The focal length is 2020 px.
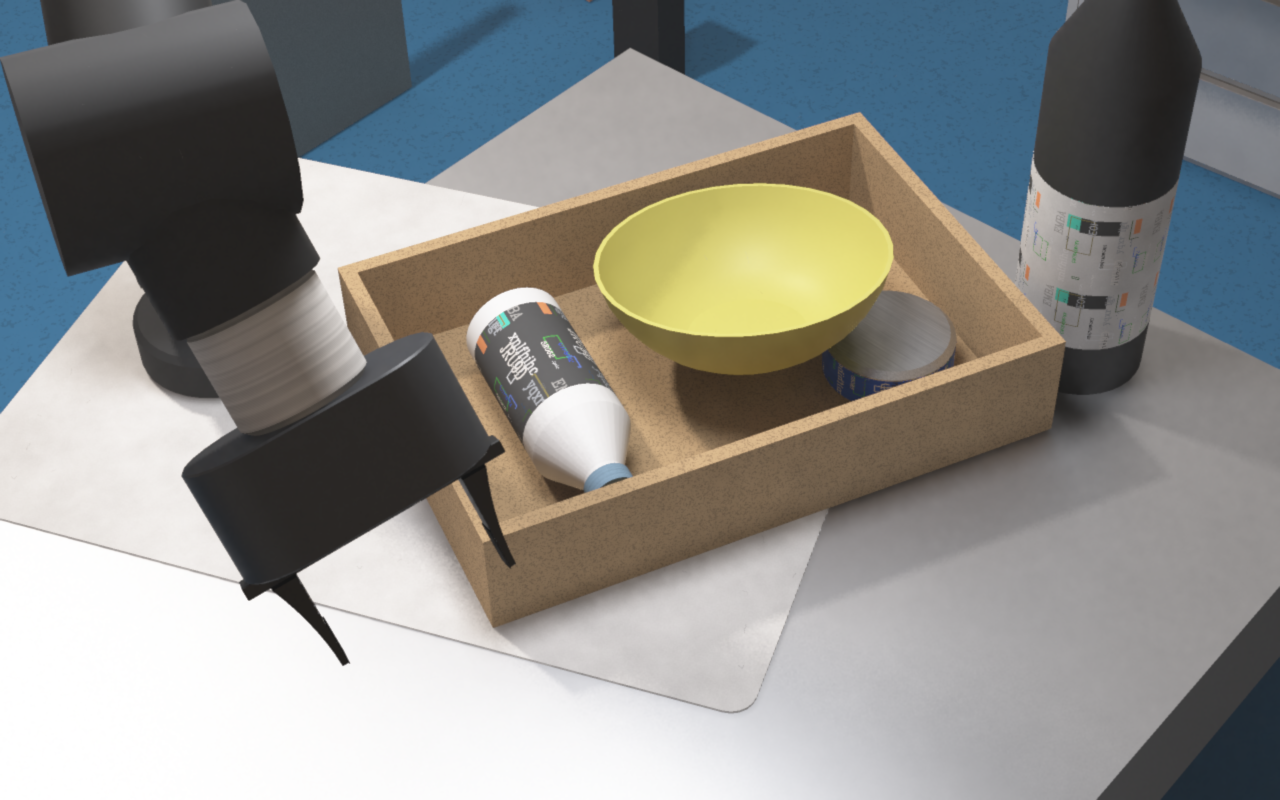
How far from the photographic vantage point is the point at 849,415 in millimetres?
1185

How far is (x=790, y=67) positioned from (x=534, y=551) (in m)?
1.915

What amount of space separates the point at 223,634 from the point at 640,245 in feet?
1.223

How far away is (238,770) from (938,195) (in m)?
1.804

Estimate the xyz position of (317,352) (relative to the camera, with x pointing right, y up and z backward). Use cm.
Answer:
(-12.1, 1.8, -75.9)

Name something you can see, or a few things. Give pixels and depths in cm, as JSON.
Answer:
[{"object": "bottle", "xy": [551, 389], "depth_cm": 121.9}, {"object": "bowl", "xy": [744, 275], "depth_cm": 134.6}]

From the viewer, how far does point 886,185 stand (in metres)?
1.370

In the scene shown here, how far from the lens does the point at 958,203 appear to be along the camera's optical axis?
2.717m

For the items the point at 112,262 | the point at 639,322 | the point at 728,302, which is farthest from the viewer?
the point at 728,302

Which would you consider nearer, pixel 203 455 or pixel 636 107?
pixel 203 455

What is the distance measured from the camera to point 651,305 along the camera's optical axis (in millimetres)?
1315

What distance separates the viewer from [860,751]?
1107 millimetres

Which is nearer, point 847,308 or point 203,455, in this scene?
point 203,455

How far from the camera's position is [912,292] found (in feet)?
4.495

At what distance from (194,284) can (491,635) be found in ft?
1.544

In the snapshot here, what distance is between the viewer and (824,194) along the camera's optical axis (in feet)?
4.354

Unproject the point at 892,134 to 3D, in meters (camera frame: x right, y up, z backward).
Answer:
(0.354, 0.373, -2.829)

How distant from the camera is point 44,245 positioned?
2698 mm
